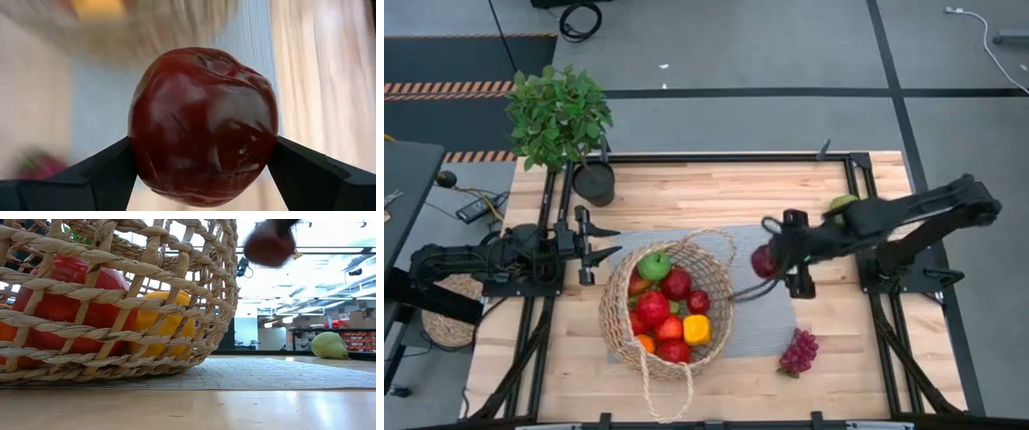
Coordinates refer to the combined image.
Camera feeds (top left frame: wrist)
The dark red apple at [202, 126] is roughly 69 millimeters across.
